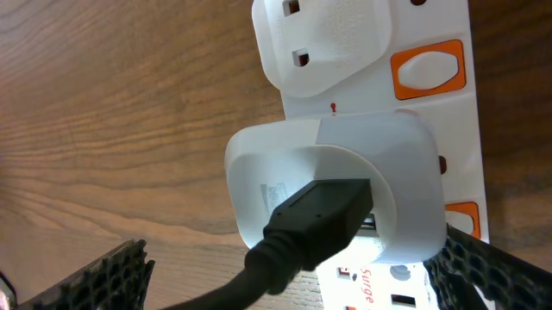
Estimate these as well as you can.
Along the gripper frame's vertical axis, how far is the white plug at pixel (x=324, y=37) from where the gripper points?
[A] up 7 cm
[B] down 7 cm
A
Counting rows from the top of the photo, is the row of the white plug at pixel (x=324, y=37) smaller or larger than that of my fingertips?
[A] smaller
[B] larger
A
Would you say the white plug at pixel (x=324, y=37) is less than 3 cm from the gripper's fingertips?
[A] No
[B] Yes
A
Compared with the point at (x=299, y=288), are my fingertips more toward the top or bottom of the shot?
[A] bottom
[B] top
B
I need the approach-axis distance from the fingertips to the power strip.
2 cm
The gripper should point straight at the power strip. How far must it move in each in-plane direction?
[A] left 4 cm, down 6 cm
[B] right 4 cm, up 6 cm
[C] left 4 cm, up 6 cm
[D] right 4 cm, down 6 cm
B
